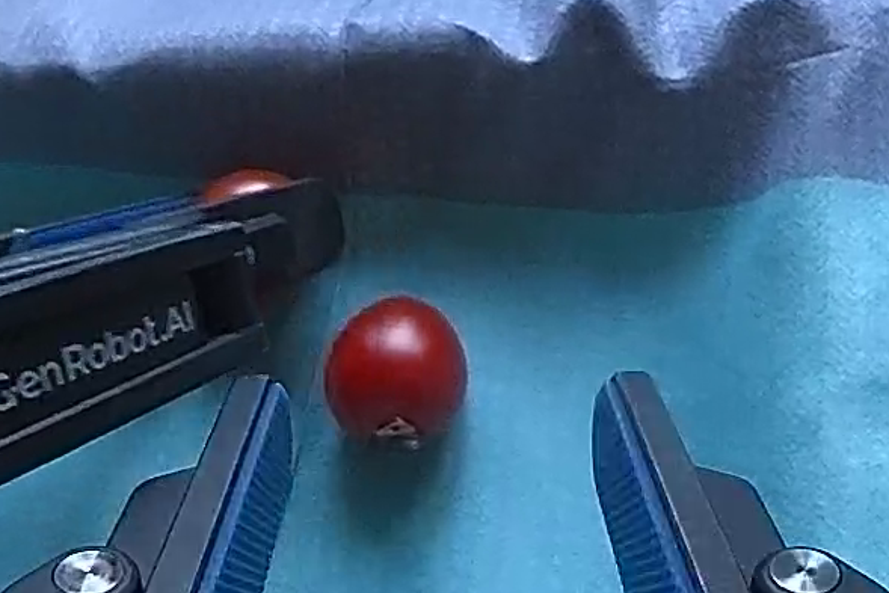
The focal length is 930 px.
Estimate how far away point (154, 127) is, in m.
0.208
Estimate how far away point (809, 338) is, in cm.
14.8
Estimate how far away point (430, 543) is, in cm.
16.9
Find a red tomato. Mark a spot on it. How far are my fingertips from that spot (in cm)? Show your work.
Where the fingertips would meet: pixel (448, 415), depth ≈ 12.9 cm
Red tomato: pixel (397, 365), depth ≈ 16.8 cm
Forward = object depth − fingertip depth = 16.8 − 12.9 = 3.9 cm
Right of the fingertips ≈ -0.9 cm
Down from the fingertips ≈ 0.1 cm
Total distance = √(forward² + right² + down²) = √(3.9² + (-0.9)² + 0.1²) = 4.0 cm
